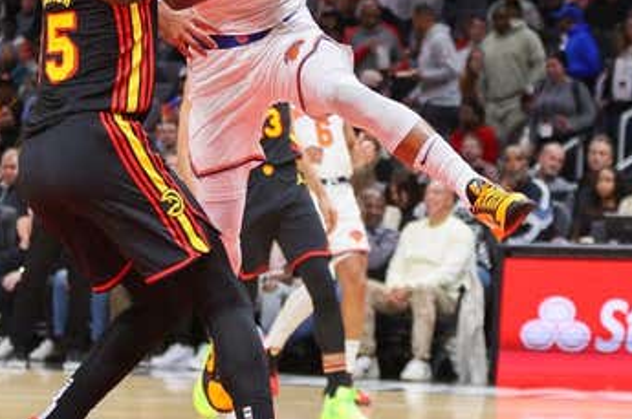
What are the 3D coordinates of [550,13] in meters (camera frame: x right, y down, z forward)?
(2.16, -1.80, 16.91)

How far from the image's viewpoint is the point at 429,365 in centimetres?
1351

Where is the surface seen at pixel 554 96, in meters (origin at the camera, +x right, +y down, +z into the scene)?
(2.02, -0.97, 15.65)

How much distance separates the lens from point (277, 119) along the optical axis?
390 inches

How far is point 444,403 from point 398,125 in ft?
15.2

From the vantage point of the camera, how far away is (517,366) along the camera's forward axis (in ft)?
42.5

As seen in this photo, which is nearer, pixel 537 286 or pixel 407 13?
pixel 537 286

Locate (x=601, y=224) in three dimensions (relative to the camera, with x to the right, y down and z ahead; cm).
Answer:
(209, 10, 1352)

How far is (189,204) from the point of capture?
235 inches

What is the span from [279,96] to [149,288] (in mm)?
1533

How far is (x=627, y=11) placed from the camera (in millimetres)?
16223

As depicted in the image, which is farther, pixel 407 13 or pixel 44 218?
pixel 407 13

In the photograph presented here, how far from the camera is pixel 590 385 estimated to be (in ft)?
41.7

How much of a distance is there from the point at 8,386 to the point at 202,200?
4.38 m

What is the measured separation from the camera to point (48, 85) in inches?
238

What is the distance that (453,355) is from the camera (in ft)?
44.1

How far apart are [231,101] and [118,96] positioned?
5.56 feet

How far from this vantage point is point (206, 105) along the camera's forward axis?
7725 millimetres

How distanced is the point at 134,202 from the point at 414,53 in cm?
1120

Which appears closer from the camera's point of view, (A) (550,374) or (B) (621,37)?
(A) (550,374)

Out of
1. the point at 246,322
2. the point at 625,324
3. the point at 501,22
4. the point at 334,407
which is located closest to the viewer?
the point at 246,322

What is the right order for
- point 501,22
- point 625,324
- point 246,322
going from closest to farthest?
1. point 246,322
2. point 625,324
3. point 501,22

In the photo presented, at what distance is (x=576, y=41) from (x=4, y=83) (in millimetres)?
5846
